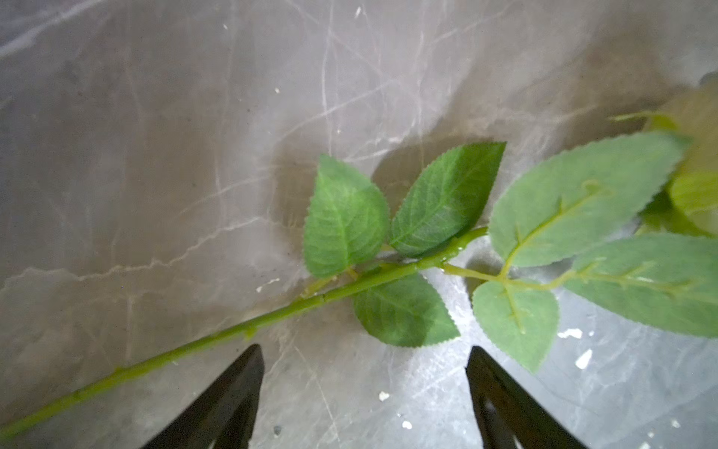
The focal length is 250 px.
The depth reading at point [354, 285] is 11.4 cm.
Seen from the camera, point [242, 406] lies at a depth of 8.3 cm.
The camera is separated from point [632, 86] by 11.1 cm.
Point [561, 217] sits 8.1 cm from the camera.
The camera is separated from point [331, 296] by 11.6 cm.
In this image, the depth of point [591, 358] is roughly 12.0 cm.
